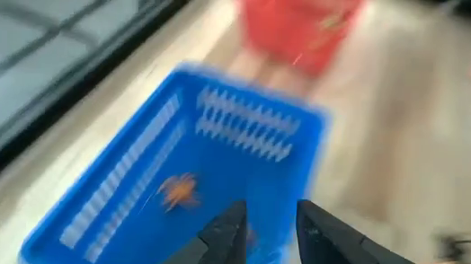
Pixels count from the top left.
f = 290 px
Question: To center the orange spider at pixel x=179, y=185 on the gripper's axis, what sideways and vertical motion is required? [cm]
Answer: left: 6.1 cm, down: 3.3 cm

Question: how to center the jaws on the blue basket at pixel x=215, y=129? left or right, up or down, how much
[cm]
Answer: left: 3.7 cm, up: 0.1 cm

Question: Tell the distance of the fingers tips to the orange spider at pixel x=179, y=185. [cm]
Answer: roughly 12.1 cm

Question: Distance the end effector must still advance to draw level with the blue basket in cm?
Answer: roughly 13.4 cm

